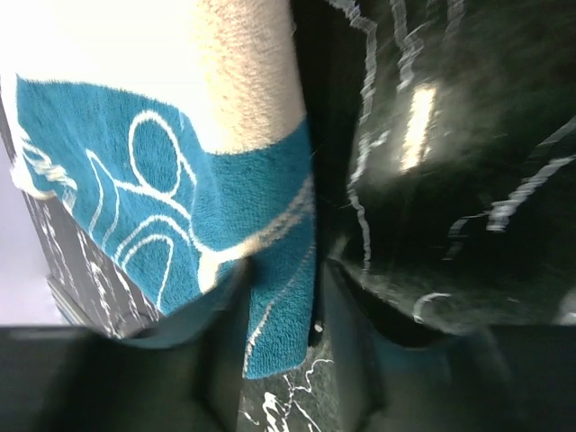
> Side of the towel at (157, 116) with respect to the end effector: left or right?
left
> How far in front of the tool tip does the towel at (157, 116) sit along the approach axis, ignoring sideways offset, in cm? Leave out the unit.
6.2
